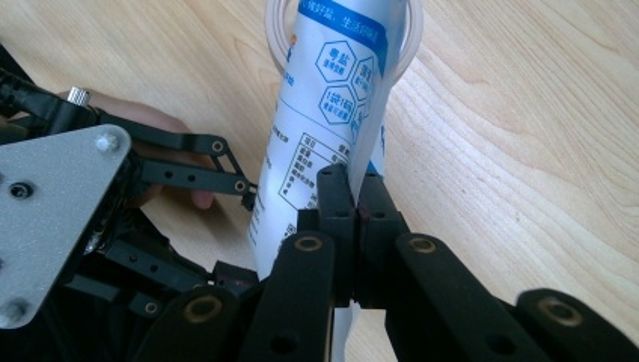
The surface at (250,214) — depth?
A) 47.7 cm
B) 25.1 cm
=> B
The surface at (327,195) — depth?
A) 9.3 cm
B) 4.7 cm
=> A
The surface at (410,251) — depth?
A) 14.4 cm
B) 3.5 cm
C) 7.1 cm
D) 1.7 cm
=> C
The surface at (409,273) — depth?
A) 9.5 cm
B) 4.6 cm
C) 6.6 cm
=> C
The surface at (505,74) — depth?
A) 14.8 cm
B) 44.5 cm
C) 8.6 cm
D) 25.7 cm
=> D
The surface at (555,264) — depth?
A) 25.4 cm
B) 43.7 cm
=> A
